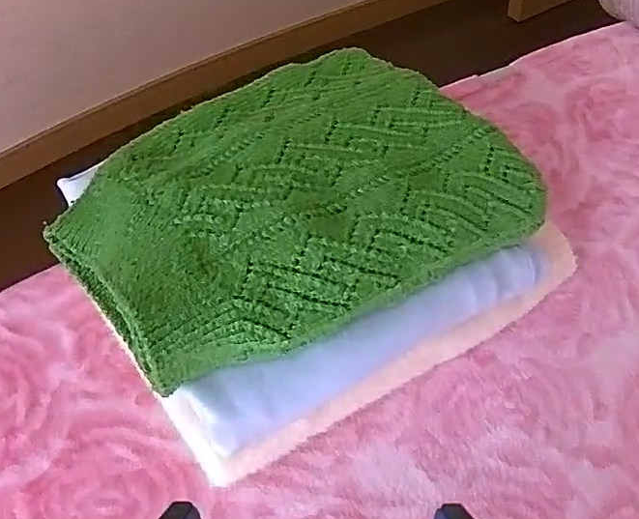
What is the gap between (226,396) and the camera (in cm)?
40.1

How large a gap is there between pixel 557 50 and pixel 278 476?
1.898ft

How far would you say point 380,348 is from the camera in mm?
433

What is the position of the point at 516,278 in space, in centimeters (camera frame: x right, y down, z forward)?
(13.4, 1.1, 48.6)

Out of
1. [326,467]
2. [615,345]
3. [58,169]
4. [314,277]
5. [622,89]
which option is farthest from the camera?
[58,169]

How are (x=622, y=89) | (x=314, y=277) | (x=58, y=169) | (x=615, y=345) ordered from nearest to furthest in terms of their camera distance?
1. (x=314, y=277)
2. (x=615, y=345)
3. (x=622, y=89)
4. (x=58, y=169)

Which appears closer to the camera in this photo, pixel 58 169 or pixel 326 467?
pixel 326 467

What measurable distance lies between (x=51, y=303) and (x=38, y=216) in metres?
0.895

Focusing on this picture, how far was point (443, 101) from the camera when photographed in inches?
19.54

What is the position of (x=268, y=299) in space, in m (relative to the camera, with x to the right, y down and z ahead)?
(-0.027, 0.021, 0.390)

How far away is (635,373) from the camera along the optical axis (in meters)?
0.521

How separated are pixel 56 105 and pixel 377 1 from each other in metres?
0.773

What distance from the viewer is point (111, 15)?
1.316 m

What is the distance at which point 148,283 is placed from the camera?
38.4 centimetres

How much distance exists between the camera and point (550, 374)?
1.698 feet

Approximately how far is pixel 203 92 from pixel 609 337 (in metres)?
1.191

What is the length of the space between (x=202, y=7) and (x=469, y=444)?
1192mm

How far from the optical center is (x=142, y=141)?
0.470 m

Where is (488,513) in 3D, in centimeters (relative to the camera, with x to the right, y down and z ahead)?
(11.2, 16.5, 44.9)

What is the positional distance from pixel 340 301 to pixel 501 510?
0.185 metres

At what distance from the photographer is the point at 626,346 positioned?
0.537m
